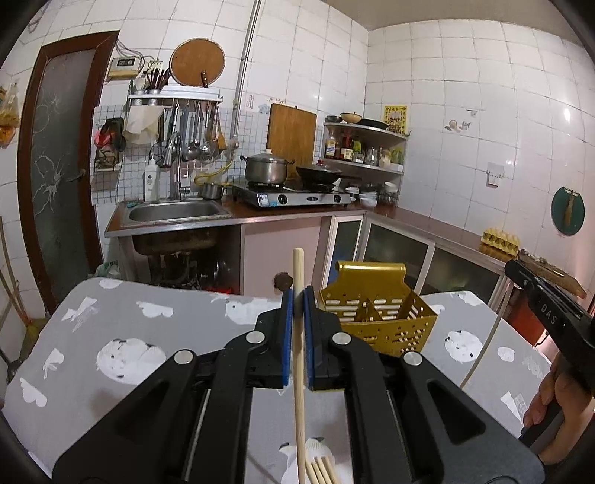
distance camera to the pale wooden chopstick located at x=298, y=354 = 0.1 m
which farther the spot at pixel x=382, y=199 vs the spot at pixel x=227, y=122 = The spot at pixel x=382, y=199
the spot at pixel x=427, y=124 camera range = 1.6 m
the spot at pixel x=163, y=121 distance from lens = 1.0 m
the spot at pixel x=225, y=200 camera depth = 1.3 m
how much farther the spot at pixel x=395, y=150 is than the spot at pixel x=243, y=104 = 0.5 m
